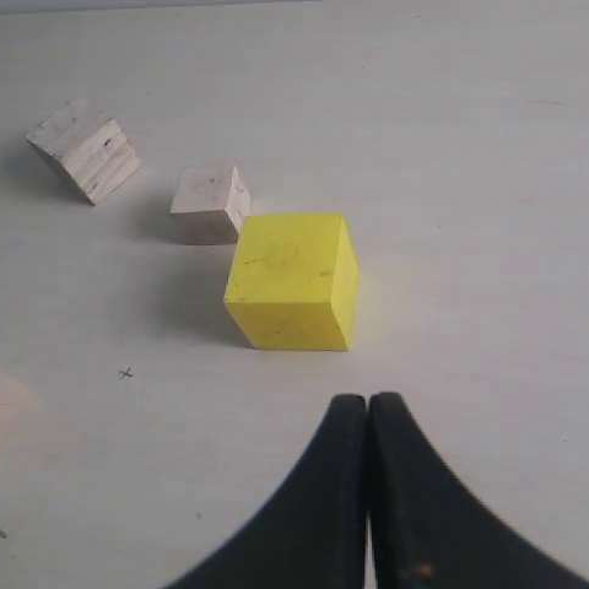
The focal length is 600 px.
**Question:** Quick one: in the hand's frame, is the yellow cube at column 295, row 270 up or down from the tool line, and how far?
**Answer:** 4.2 cm down

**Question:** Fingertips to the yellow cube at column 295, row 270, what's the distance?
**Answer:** around 21.7 cm

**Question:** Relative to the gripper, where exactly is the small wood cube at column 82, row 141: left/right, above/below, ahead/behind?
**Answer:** 19.7 cm to the left, then 0.8 cm up, then 34.5 cm forward

